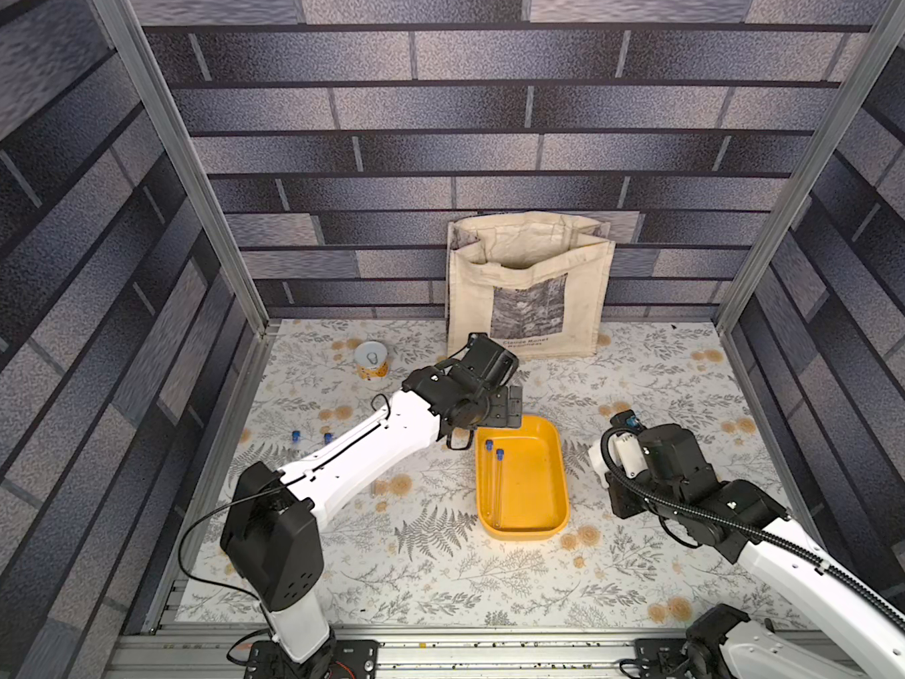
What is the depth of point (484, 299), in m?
1.013
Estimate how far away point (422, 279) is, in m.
1.179
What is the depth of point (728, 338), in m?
1.271
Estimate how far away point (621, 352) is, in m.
1.176
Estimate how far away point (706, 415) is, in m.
1.059
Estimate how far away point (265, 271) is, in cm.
115.9
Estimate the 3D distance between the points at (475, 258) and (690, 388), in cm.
57.6
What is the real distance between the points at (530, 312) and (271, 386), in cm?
60.9
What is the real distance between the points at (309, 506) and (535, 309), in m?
0.694
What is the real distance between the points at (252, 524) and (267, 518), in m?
0.016
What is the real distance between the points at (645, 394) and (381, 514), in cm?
63.1
